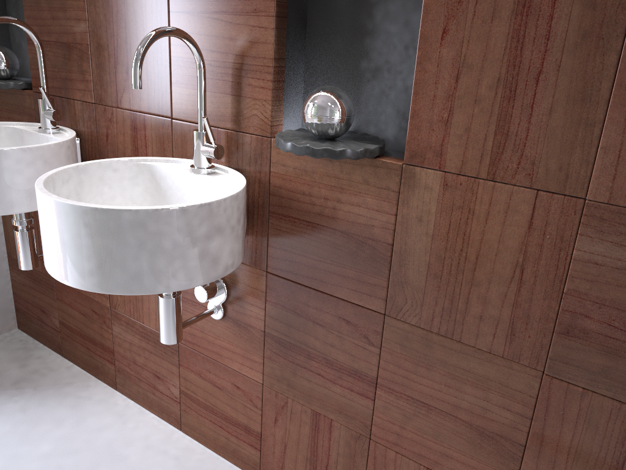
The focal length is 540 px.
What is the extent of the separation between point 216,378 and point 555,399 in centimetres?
89

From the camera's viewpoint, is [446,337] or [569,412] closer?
[569,412]

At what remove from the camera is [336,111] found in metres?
1.02

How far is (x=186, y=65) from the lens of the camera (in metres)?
1.27

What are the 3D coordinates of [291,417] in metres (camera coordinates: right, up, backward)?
(-0.05, -0.46, -1.36)

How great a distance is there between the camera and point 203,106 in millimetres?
1197

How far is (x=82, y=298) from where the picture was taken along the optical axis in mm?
1809

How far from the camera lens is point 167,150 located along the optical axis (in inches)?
54.3

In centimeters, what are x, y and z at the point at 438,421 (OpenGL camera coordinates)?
(26, -38, -111)

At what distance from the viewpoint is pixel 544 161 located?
0.87m

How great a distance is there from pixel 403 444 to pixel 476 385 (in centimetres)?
25

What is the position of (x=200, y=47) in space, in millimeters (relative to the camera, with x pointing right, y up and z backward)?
(-255, 424, -1228)

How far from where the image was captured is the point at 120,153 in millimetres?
1495

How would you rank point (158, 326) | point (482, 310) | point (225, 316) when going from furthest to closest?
1. point (158, 326)
2. point (225, 316)
3. point (482, 310)

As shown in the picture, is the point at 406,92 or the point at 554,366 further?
the point at 406,92

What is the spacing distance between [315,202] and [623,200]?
22.5 inches

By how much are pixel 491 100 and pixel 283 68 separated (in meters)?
0.46

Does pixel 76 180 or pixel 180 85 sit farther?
pixel 180 85

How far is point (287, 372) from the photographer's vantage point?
133cm

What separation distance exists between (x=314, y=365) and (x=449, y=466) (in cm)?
36

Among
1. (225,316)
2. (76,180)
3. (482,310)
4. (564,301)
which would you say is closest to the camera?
(564,301)

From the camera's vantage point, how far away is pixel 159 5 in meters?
1.27

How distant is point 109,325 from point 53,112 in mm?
679
